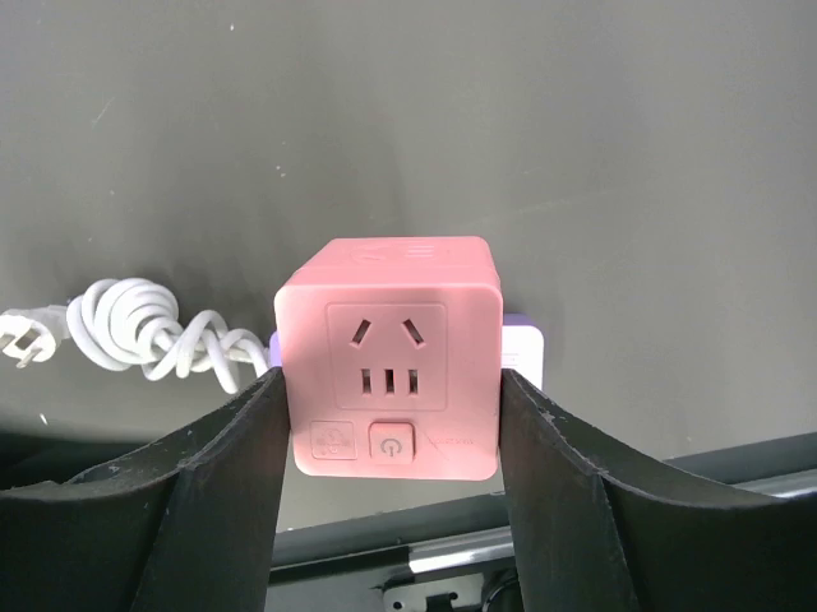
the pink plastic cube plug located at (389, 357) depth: 0.130 meters.
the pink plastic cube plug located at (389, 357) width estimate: 0.057 meters.
